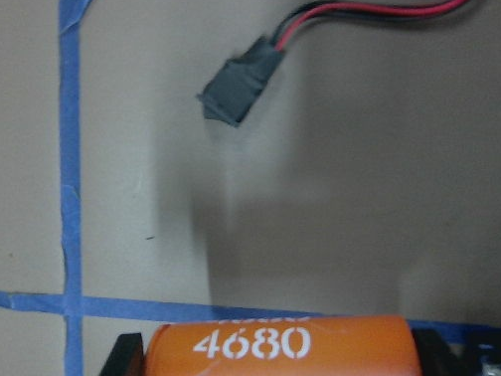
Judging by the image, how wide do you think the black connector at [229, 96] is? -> roughly 1.8cm
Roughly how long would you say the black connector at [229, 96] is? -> roughly 3.9cm
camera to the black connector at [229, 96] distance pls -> roughly 18.7cm
